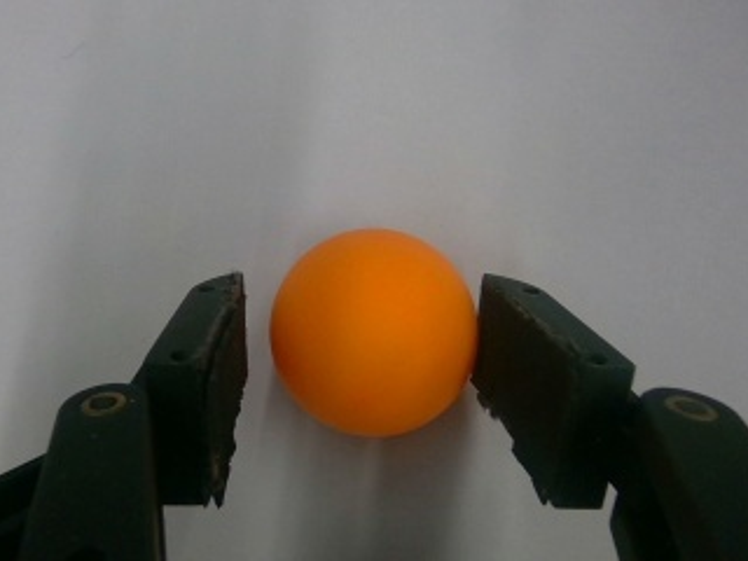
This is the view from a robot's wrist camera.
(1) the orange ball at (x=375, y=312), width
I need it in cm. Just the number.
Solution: 3.4
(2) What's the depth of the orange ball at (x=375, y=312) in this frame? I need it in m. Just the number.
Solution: 0.084
